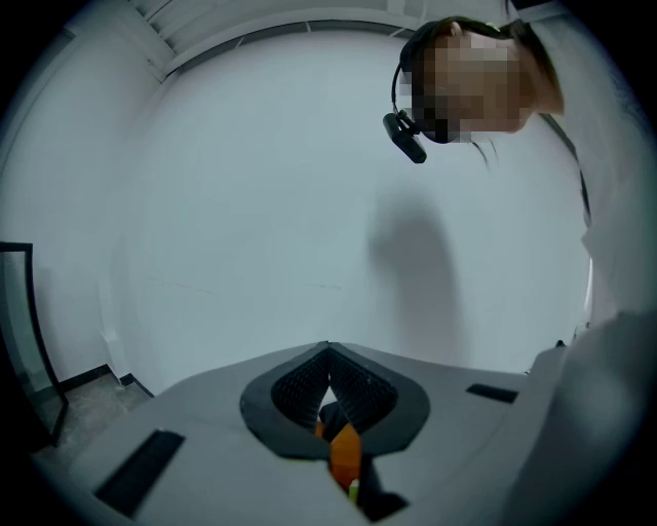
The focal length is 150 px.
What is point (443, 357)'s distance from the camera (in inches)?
15.87

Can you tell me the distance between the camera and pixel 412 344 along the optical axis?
0.412 metres

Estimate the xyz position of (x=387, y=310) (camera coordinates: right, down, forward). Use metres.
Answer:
(0.169, 0.130, 0.421)

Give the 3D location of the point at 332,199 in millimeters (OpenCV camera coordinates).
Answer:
(10, -197, 441)

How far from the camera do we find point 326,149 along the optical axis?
0.449m

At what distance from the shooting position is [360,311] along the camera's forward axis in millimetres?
426

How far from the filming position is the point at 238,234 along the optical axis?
1.493 feet

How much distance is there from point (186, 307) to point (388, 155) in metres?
0.917

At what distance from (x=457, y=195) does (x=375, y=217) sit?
12.87 inches

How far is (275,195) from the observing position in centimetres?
45.2

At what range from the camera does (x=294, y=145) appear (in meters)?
0.456

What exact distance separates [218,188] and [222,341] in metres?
0.553

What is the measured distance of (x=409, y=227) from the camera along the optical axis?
423 mm

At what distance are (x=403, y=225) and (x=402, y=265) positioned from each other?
0.119 meters
